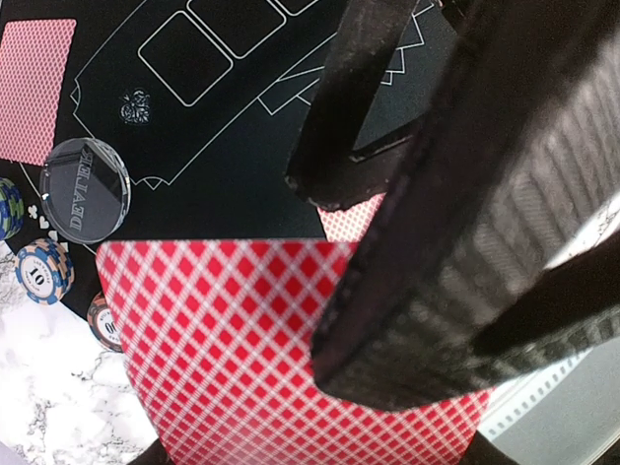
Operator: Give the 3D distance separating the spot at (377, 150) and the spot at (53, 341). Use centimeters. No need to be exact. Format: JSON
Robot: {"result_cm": 26}
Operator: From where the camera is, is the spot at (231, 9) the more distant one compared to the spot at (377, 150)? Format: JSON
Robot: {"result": true}
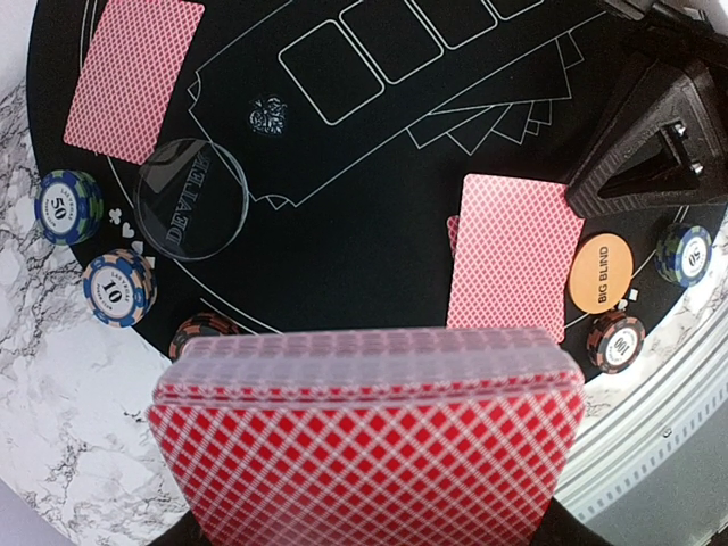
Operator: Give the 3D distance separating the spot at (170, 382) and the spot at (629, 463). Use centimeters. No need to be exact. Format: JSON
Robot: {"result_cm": 37}
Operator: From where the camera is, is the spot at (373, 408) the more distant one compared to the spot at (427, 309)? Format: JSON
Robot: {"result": false}
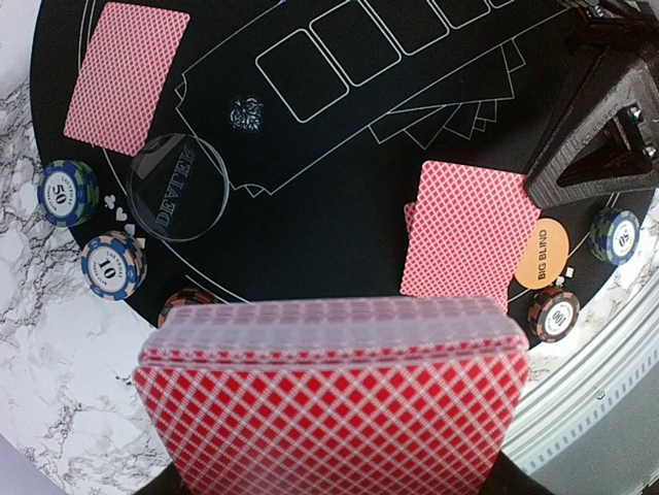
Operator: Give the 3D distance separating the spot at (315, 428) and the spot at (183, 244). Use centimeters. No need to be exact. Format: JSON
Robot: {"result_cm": 17}
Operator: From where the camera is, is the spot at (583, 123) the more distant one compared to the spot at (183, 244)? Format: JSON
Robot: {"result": false}
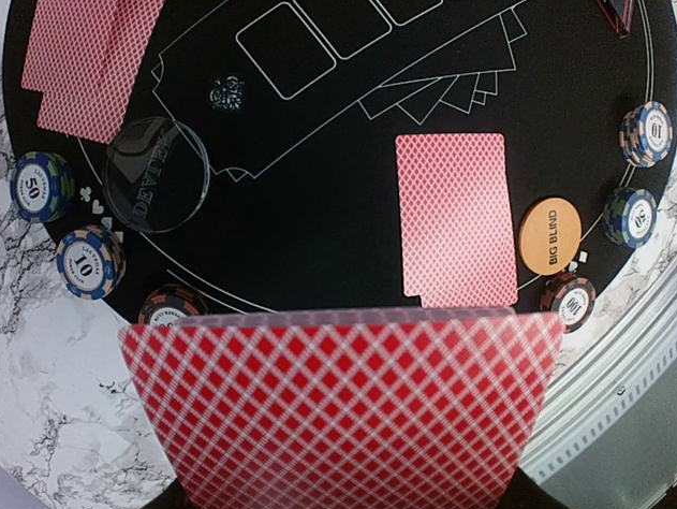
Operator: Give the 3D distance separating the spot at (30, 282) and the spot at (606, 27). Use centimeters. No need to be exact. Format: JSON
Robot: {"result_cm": 42}
